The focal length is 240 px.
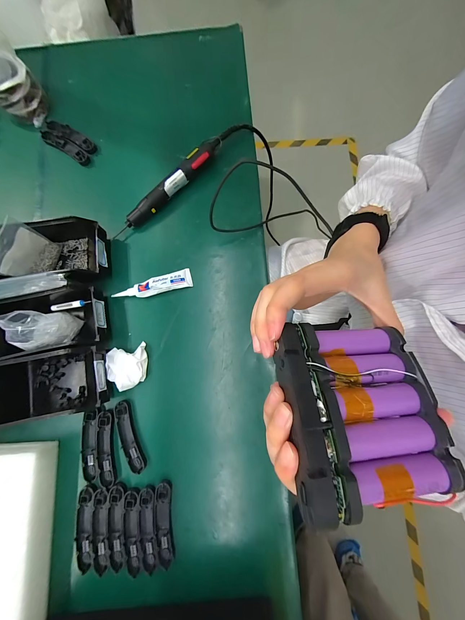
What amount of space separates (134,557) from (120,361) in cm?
32.1

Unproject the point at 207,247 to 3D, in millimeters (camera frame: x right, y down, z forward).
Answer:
(-52, -129, 491)

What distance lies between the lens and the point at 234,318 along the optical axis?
45.9 centimetres

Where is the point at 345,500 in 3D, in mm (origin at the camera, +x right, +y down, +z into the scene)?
(61, 104, 130)

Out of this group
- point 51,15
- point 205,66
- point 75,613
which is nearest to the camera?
point 75,613

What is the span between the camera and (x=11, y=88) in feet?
1.642

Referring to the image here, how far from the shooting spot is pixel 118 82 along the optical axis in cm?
56.8

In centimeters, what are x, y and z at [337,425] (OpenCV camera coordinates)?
(6.4, 7.0, 14.4)

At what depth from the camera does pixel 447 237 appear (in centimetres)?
21.1

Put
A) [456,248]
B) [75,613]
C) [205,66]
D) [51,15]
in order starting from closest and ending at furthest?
[456,248]
[75,613]
[205,66]
[51,15]

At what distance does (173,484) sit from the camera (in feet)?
1.378

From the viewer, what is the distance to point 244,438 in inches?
16.59

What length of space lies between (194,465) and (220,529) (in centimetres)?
11.2

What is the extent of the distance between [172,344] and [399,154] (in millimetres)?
449

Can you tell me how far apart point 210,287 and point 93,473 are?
0.392 m

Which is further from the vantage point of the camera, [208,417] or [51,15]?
[51,15]

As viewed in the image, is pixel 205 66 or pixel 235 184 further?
pixel 205 66

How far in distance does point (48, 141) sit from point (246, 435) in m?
0.763

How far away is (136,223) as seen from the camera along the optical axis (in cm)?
48.7

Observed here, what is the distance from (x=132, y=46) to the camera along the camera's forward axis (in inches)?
23.08

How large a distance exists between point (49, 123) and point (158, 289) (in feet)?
1.584

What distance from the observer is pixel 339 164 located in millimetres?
1521

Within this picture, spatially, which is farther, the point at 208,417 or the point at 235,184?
the point at 235,184
